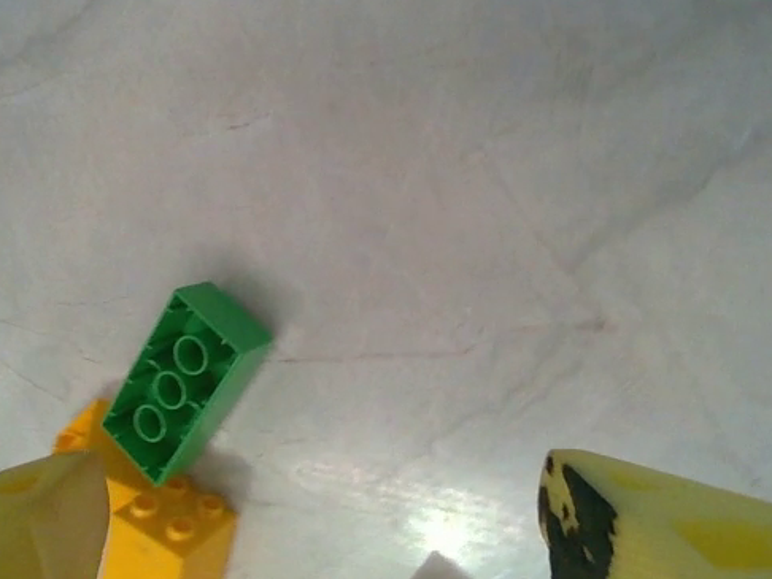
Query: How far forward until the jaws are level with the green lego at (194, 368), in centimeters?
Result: Roughly 9.7 cm ahead of the tips.
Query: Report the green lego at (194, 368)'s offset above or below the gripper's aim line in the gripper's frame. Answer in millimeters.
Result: Move 52 mm down.
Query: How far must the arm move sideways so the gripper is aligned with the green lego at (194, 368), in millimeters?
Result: I'd say 40 mm left.
